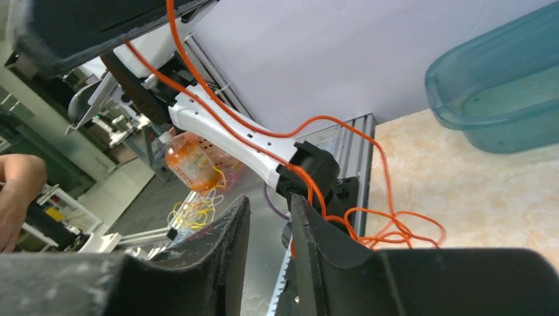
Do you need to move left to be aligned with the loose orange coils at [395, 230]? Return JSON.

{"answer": false}

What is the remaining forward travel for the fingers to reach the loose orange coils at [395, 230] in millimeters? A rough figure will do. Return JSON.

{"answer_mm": 103}

